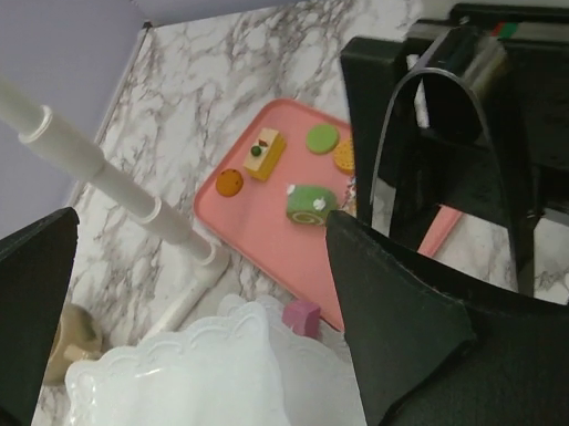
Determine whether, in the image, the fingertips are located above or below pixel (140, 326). In the image, the fingertips are above pixel (140, 326).
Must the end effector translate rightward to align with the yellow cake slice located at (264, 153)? yes
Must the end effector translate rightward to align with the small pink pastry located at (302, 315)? yes
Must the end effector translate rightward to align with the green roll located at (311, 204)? yes
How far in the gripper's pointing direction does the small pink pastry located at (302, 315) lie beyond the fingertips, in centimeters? 8.3 cm forward.
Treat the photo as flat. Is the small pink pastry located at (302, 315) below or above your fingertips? The small pink pastry located at (302, 315) appears below the fingertips in the photo.
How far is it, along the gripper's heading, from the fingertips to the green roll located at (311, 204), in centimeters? It's 20.5 cm.
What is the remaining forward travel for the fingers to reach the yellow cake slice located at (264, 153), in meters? About 0.303 m, forward only.
